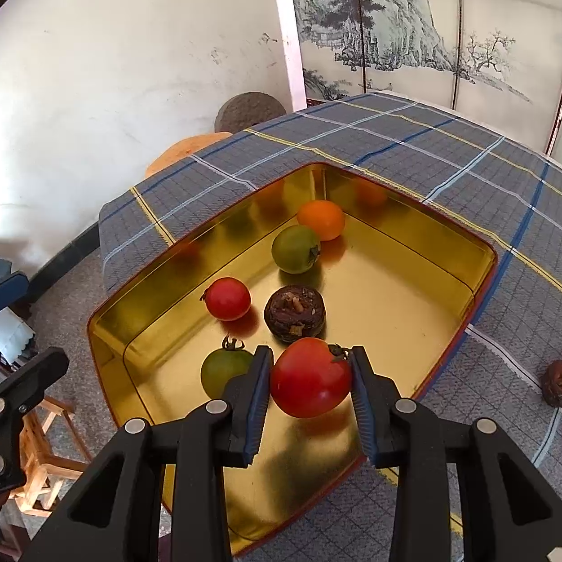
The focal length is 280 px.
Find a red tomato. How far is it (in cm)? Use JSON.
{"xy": [309, 384], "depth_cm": 9.6}
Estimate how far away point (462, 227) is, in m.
0.163
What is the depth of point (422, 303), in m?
0.188
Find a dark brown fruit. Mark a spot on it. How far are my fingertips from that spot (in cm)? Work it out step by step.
Where the fingertips would meet: at (311, 358), depth ≈ 12.9 cm
Dark brown fruit: at (294, 313), depth ≈ 16.7 cm
Ahead = object depth − fingertip depth = 16.7 − 12.9 = 3.8 cm
Right of the fingertips ≈ -1.0 cm
Down from the fingertips ≈ -1.8 cm
Total distance = √(ahead² + right² + down²) = √(3.8² + (-1.0)² + (-1.8)²) = 4.3 cm
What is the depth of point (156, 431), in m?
0.067
